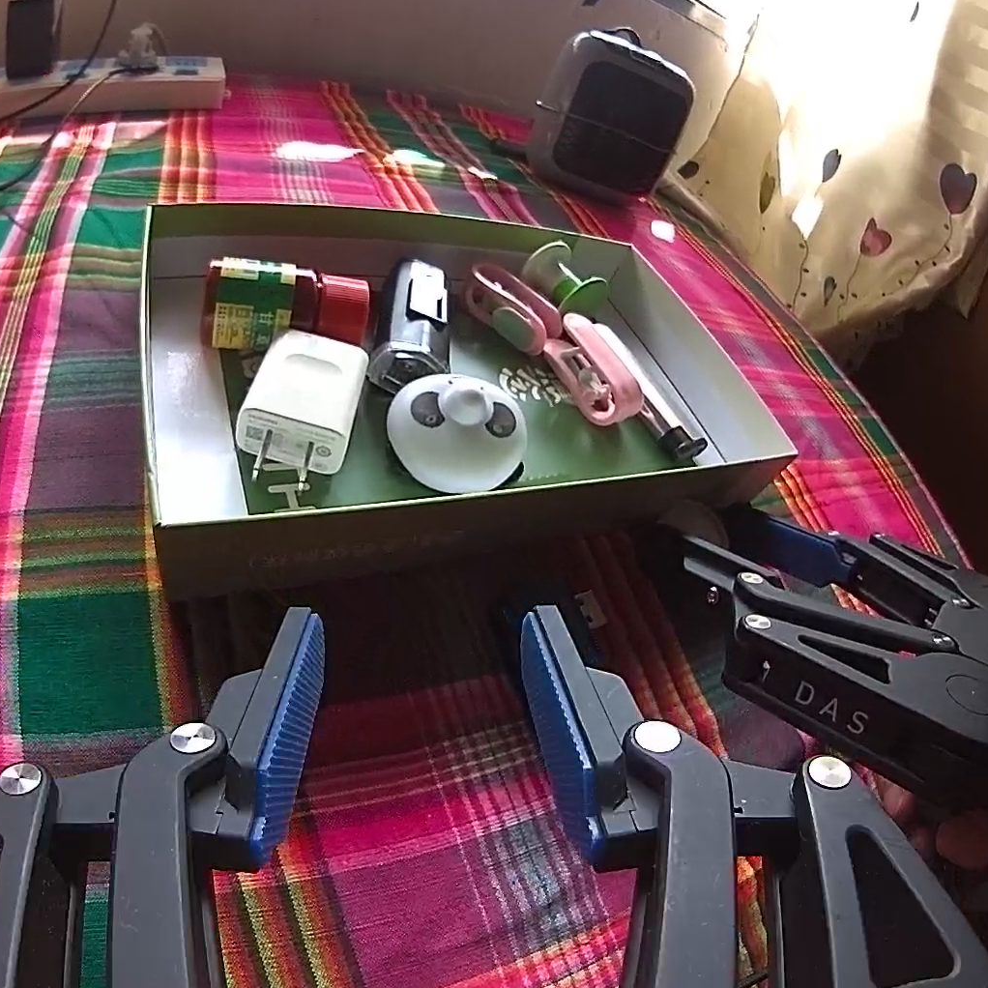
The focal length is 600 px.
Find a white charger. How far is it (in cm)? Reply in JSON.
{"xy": [304, 394], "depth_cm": 17.1}
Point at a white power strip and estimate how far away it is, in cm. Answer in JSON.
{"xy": [186, 80], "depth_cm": 33.1}
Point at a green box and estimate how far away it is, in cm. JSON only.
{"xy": [228, 535], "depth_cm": 12.4}
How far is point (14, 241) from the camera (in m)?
0.211
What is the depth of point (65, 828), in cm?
6.0
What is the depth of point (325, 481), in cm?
17.8
